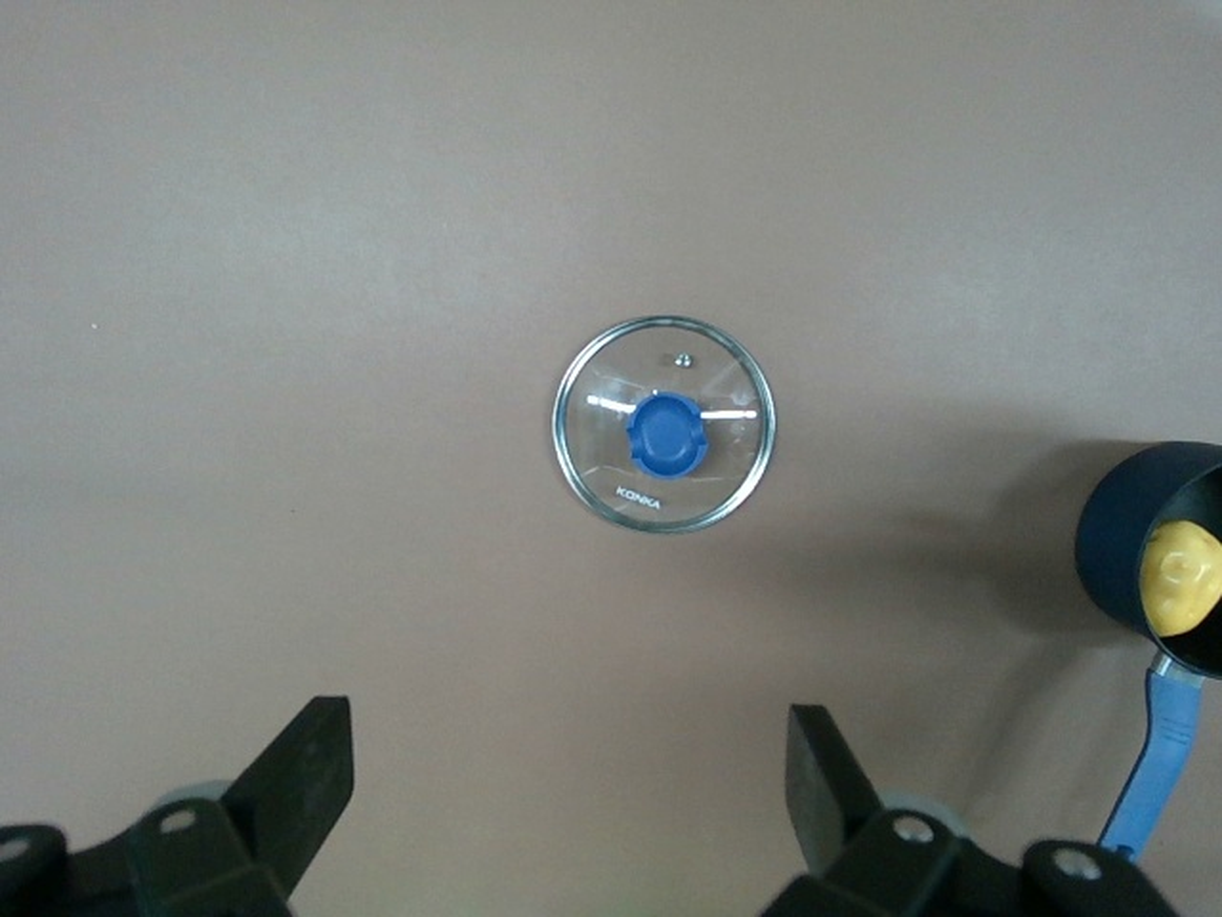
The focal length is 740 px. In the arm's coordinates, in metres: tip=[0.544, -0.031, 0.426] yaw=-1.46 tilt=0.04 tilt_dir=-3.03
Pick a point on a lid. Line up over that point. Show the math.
Lid: pixel (663, 421)
Spot straight below the gripper: (604, 475)
Offset right in the image ≈ 0.043 m
Offset up in the image ≈ 0.045 m
Image right, in the arm's axes = (cos(yaw), sin(yaw)) = (cos(-1.46), sin(-1.46)) = (0.111, -0.994)
Image up, in the arm's axes = (-sin(yaw), cos(yaw)) = (0.994, 0.111)
Move = offset right * image right + offset up * image up = 0.043 * (0.111, -0.994) + 0.045 * (0.994, 0.111) = (0.050, -0.038) m
Target = tip + move = (0.544, -0.031) + (0.050, -0.038) = (0.594, -0.069) m
Length of the move = sqrt(0.050^2 + (-0.038)^2) = 0.063 m
Already lined up (within 0.02 m)? 0.063 >= 0.02, so no
